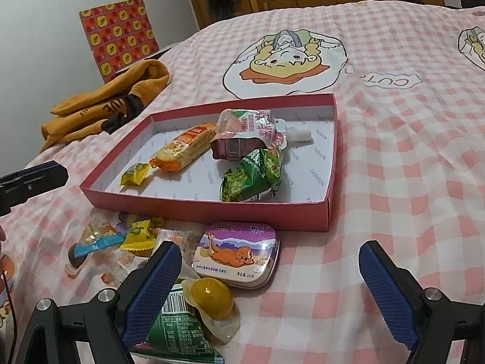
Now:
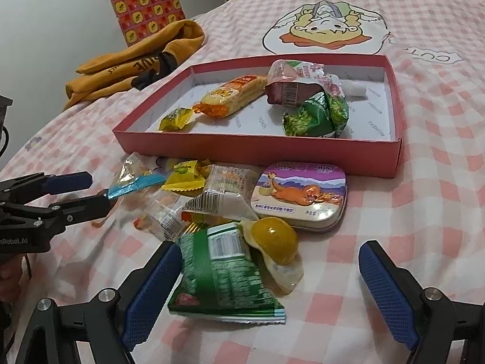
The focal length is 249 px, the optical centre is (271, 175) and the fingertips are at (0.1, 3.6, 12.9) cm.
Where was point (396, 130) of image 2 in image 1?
[329, 184]
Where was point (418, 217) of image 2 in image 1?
[344, 276]
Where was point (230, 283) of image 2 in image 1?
[176, 334]
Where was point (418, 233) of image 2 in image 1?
[343, 291]
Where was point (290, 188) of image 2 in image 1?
[226, 249]
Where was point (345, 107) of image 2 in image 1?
[283, 161]
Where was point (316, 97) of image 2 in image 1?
[252, 155]
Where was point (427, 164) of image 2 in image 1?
[362, 216]
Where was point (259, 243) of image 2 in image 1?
[197, 302]
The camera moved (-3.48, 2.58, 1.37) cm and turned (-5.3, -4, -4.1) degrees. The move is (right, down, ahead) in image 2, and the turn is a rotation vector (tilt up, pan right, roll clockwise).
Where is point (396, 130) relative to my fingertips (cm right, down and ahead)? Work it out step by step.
In image 1: (329, 184)
Lens distortion: too large to triangulate
Depth by eye ≈ 16.5 cm
Right of the camera ≈ 9.2 cm
Down from the camera ≈ -3.3 cm
Offset = (right, down, depth) − fingertips = (9.2, -3.3, 16.5) − (0.1, 3.6, 12.9) = (9.1, -6.9, 3.6) cm
Between the fingers? no
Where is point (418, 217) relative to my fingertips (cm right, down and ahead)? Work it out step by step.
In image 1: (344, 276)
Lens distortion: too large to triangulate
Depth by eye ≈ 12.5 cm
Right of the camera ≈ 8.5 cm
Down from the camera ≈ 2.5 cm
Offset = (right, down, depth) − fingertips = (8.5, 2.5, 12.5) − (0.1, 3.6, 12.9) = (8.4, -1.1, -0.4) cm
Between the fingers? no
